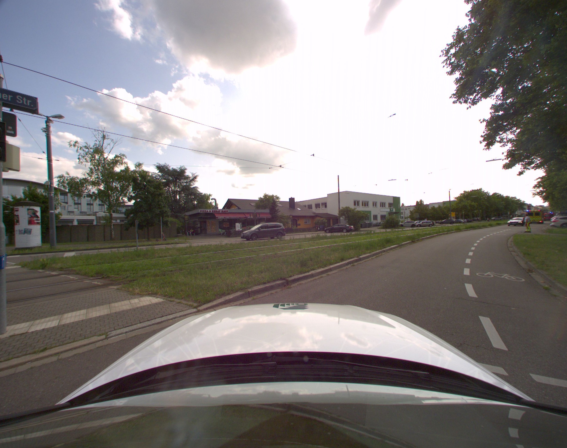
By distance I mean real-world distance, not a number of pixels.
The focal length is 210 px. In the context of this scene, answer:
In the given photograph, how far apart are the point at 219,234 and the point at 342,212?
857 inches

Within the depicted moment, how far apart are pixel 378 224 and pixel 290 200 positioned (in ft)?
81.0

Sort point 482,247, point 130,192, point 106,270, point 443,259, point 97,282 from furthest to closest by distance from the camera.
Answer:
1. point 130,192
2. point 482,247
3. point 443,259
4. point 106,270
5. point 97,282

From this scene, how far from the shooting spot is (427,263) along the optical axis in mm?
7324

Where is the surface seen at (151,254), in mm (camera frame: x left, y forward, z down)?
(6962, 10903, 1623)

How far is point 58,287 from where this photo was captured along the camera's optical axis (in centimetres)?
555

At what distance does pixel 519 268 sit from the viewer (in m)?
6.40

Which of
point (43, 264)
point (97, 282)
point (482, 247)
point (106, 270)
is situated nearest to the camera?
point (97, 282)

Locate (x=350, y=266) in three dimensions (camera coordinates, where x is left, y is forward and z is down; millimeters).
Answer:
(-2061, 6873, 1407)

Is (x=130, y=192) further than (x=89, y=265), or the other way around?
(x=130, y=192)

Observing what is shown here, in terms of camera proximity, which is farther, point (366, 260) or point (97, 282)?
point (366, 260)

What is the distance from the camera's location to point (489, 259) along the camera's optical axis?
25.6 feet

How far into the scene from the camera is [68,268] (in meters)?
8.50

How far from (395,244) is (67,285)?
44.0 ft

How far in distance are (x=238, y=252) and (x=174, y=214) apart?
53.7m

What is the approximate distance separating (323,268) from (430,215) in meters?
80.2

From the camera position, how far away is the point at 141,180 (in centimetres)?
2521

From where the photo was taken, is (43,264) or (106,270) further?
(43,264)

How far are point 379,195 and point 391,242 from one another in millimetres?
54884

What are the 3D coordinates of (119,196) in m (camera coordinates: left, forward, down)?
(20.54, 25.98, -3.13)

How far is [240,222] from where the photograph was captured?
1399 inches

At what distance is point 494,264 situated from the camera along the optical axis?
706cm

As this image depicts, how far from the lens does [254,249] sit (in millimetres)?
12940
